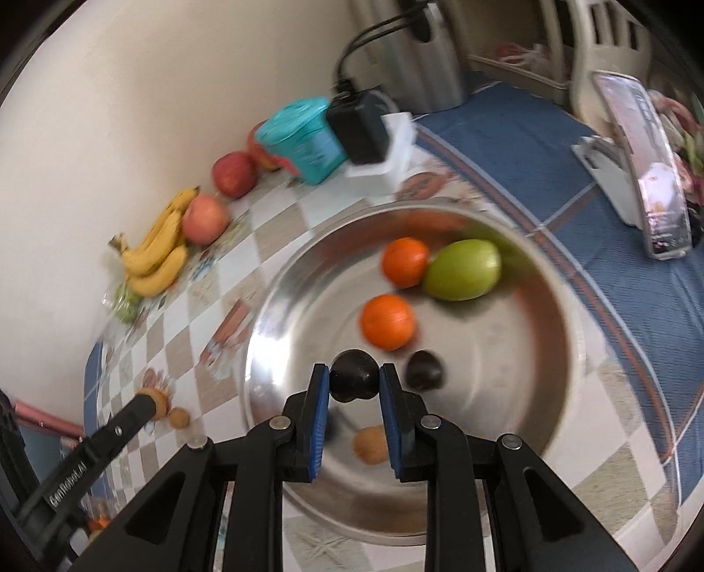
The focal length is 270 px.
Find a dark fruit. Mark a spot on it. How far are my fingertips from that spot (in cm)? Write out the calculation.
Where the fingertips would meet: pixel (352, 377), depth ≈ 12.9 cm
Dark fruit: pixel (353, 380), depth ≈ 11.7 cm
Ahead = object depth − fingertip depth = 11.7 − 12.9 = -1.2 cm
Right of the fingertips ≈ 0.0 cm
Down from the fingertips ≈ -0.2 cm
Straight-line distance = √(ahead² + right² + down²) = √((-1.2)² + 0.0² + (-0.2)²) = 1.2 cm
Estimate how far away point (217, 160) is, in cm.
38.2
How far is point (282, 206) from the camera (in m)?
0.309
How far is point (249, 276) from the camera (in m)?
0.283
